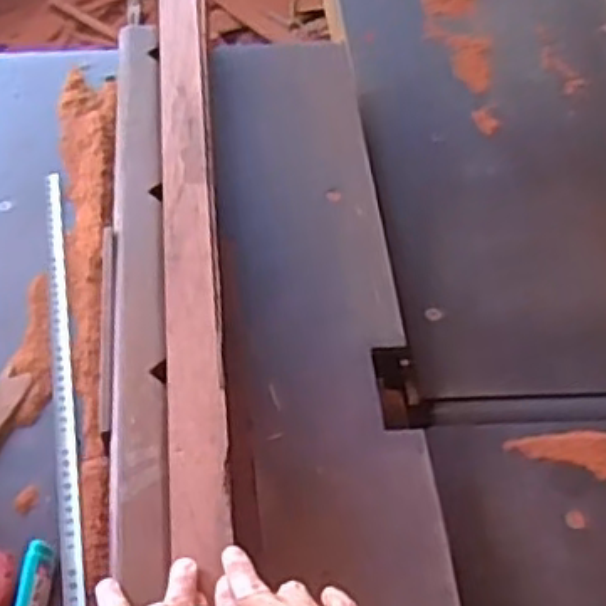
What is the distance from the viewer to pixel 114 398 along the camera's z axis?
0.686 m

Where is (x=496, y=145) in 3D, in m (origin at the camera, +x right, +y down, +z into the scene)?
(0.194, -0.159, 1.008)

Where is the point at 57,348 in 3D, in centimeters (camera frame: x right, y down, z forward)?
(-20.2, 3.7, 75.8)

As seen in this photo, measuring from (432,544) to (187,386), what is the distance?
21.0 cm

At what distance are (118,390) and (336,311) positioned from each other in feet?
0.695

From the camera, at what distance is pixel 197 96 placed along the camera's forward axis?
904mm

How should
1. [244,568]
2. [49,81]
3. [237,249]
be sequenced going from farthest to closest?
[49,81] → [237,249] → [244,568]

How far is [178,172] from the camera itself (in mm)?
837

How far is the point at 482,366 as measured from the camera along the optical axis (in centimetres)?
82.9

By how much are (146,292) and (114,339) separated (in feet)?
0.164

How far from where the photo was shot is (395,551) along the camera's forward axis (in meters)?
0.662

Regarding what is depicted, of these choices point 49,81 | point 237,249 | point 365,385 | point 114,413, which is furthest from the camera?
point 49,81

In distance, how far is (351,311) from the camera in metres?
0.809

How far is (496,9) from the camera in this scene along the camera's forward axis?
1138 mm

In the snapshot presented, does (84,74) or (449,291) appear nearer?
(449,291)

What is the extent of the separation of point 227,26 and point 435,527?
1.777 metres

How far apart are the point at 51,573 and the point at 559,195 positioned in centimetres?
61.8

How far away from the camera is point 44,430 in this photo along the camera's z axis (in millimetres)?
704

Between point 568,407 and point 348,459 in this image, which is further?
point 568,407

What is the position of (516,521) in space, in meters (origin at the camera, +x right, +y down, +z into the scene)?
(0.162, 0.168, 0.730)

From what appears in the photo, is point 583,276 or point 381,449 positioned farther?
point 583,276

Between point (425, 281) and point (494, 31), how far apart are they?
370 millimetres

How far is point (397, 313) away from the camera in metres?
0.808
